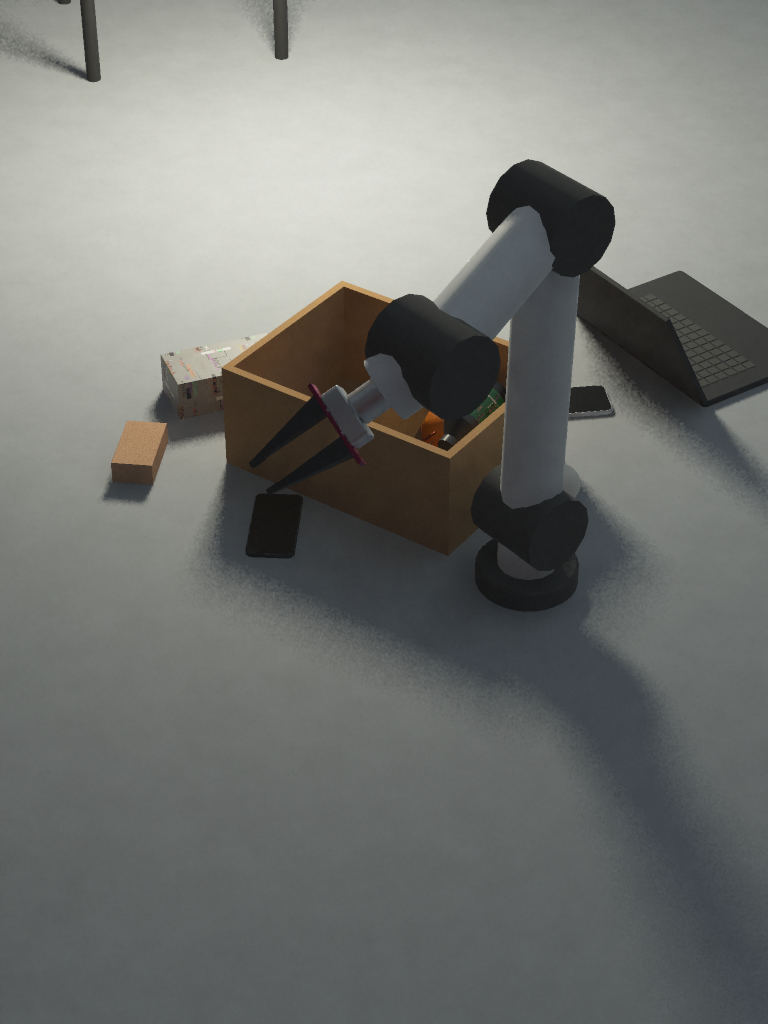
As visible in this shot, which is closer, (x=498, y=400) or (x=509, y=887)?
(x=509, y=887)

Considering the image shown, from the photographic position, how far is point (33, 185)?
13.264 feet

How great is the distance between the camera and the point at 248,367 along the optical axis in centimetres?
328.4

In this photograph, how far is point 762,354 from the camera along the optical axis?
3565 millimetres

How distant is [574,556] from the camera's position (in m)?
3.107

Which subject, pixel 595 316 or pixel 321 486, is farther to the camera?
pixel 595 316

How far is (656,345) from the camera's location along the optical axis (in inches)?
135.20

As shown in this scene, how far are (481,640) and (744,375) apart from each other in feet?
2.525

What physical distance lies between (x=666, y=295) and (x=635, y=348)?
0.209 m

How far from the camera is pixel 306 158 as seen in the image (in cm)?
412.5

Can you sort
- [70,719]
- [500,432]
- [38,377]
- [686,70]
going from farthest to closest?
1. [686,70]
2. [38,377]
3. [500,432]
4. [70,719]

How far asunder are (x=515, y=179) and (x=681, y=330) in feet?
3.022

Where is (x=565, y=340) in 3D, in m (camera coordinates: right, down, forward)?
(0.232, -0.219, 2.850)

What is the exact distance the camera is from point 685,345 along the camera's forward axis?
358.7cm

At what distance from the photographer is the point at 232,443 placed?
3.319m

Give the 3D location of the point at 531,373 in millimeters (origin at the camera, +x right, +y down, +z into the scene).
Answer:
(190, -178, 2871)

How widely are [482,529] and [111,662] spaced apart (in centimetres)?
53.7
